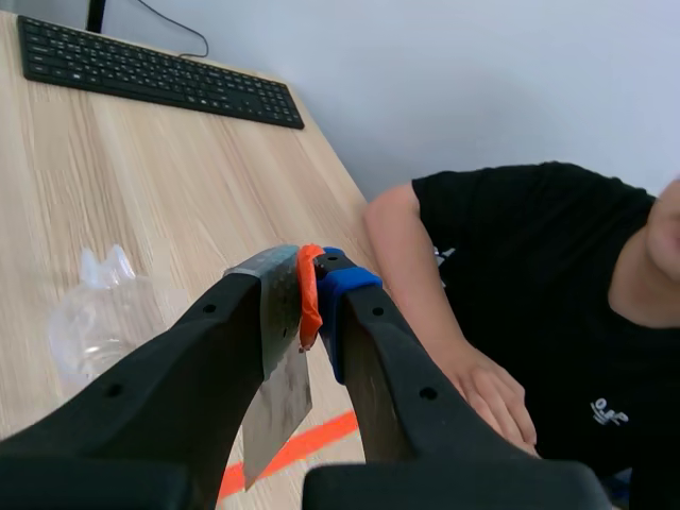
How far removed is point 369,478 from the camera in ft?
0.14

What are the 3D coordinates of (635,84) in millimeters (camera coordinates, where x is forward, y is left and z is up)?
(687, -485, 282)

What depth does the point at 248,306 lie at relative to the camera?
0.10 metres

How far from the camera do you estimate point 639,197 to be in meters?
0.54

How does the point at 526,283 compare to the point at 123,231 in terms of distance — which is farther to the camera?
the point at 526,283

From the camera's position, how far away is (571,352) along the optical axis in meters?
0.56

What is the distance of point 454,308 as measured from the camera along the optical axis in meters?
0.69

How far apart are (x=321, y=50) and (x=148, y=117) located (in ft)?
1.23

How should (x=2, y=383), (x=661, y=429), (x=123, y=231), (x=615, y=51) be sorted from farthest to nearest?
1. (x=615, y=51)
2. (x=661, y=429)
3. (x=123, y=231)
4. (x=2, y=383)

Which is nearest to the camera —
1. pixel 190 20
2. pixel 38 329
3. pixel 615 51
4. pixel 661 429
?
pixel 38 329

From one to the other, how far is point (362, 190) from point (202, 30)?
46.2cm

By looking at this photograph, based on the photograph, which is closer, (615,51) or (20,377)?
(20,377)

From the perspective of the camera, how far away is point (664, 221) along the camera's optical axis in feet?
1.47

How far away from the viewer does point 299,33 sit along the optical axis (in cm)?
78.1

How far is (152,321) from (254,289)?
1.128 ft

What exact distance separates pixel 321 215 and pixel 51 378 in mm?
402

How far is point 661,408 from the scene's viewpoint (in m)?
0.51

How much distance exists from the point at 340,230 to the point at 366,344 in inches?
21.98

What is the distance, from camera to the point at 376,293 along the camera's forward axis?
0.325 ft

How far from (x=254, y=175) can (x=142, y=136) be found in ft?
0.51

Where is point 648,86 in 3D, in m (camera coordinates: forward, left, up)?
(0.683, -0.503, 0.276)

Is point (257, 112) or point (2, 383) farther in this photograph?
point (257, 112)

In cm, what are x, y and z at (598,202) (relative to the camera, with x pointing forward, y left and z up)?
(54.3, -33.3, 6.6)
